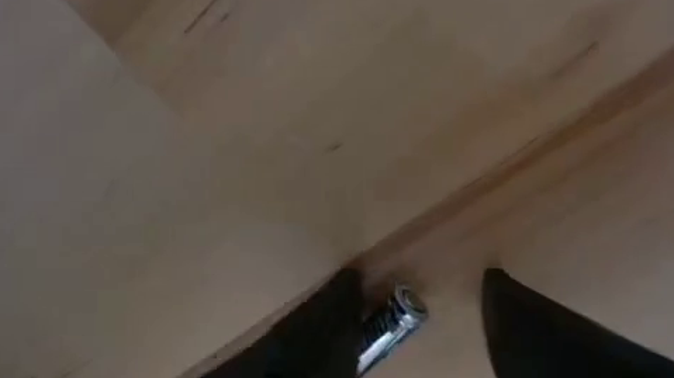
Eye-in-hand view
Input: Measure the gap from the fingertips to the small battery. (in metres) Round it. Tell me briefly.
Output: About 0.01 m straight-line.
